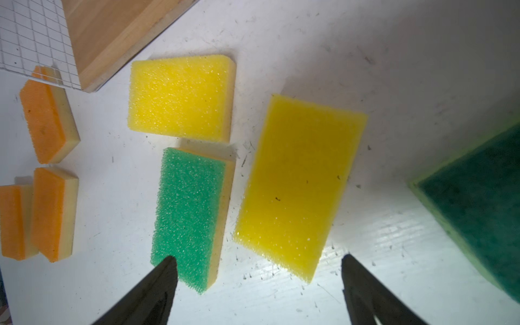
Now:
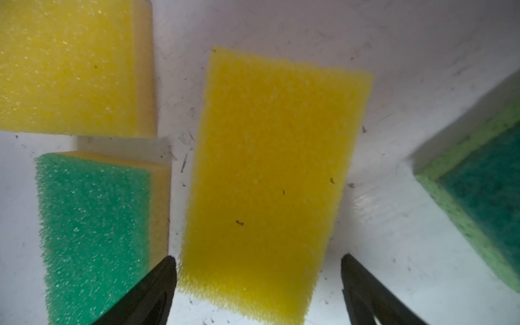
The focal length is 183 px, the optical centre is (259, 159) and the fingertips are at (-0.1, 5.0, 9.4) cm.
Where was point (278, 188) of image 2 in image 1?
[304, 179]
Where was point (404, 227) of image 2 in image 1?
[399, 221]
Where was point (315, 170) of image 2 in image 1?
[328, 169]
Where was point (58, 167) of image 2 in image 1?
[174, 155]
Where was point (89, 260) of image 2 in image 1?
[182, 215]
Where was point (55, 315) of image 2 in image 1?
[156, 248]
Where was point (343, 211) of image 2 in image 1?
[351, 204]
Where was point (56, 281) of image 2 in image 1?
[160, 226]
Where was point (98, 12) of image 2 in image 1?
[211, 72]
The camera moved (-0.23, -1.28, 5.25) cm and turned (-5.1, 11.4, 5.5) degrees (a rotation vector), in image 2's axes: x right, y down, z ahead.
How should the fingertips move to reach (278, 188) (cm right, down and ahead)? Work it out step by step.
Match in image 1: (304, 179)
Lens distortion: small
Without the rotation = (304, 179) rotated by (5.1, -11.4, -5.5) degrees = (267, 160)
Disparity in y = 160 - 188 = -28 px
Pixels from centre = 160 - 159 = 1 px
Depth = (focal length · move down - pixels from centre · move ahead) / disparity = (183 · (-1.28) - 1 · 5.25) / (-28) = (-234.24 - 5.25) / (-28) = -239.49 / (-28) = 8.6 cm
Right of the camera = (x - centre x) · depth / focal length = (278 - 259) · 8.6 / 183 = 0.9 cm
Down from the camera = (y - centre y) · depth / focal length = (188 - 159) · 8.6 / 183 = 1.4 cm
From the fingertips = (right, down, depth) - fingertips = (0.9, 1.4, 8.6) - (-0.1, 5.0, 9.4) = (1.0, -3.6, -0.8) cm
Between the fingers? no
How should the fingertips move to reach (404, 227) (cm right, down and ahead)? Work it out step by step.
Match in image 1: (399, 221)
Lens distortion: small
Without the rotation = (399, 221) rotated by (5.1, -11.4, -5.5) degrees = (350, 187)
Disparity in x = 350 - 404 = -54 px
Pixels from centre = 350 - 259 = 91 px
Depth = (focal length · move right - pixels from centre · move ahead) / disparity = (183 · (-0.23) - 91 · 5.25) / (-54) = (-42.09 - 477.75) / (-54) = -519.84 / (-54) = 9.6 cm
Right of the camera ≈ 7.7 cm
Down from the camera ≈ 3.4 cm
From the fingertips = (right, down, depth) - fingertips = (7.7, 3.4, 9.6) - (-0.1, 5.0, 9.4) = (7.8, -1.6, 0.2) cm
Between the fingers? no
